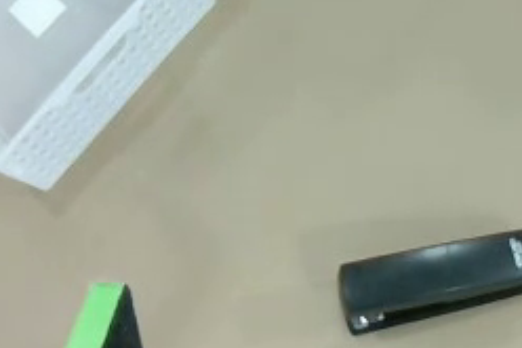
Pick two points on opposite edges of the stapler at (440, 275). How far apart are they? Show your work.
Actual span ≈ 3.8 cm
Opposite edges: (433, 245), (448, 311)
Span in the image = √((448 - 433)² + (311 - 245)²) = 68 px
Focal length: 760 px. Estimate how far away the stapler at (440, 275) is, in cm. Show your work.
Distance = focal length · actual span / span in the image = 760 · 3.8 / 68 = 42.5 cm
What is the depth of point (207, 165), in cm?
51.3
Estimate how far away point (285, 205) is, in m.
0.487
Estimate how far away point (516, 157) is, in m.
0.466
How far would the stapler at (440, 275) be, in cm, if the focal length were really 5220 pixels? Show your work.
Distance = focal length · actual span / span in the image = 5220 · 3.8 / 68 = 291.7 cm
